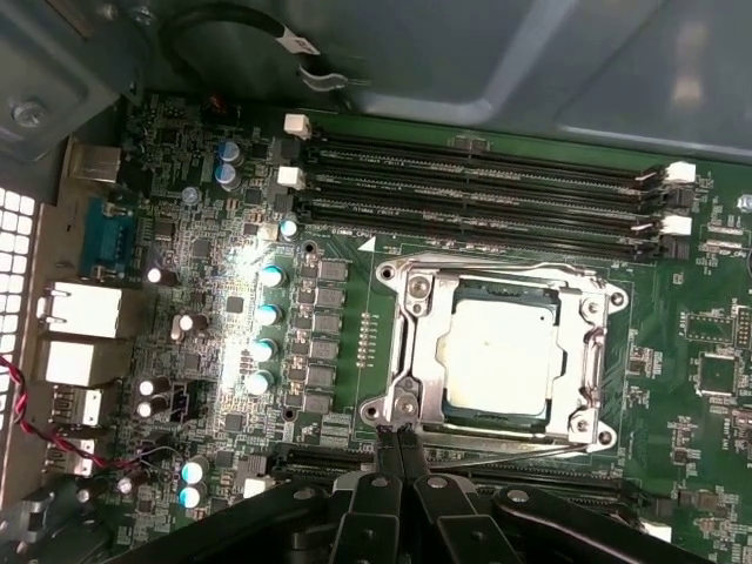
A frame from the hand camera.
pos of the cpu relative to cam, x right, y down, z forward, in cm (4.9, 2.3, 18.2)
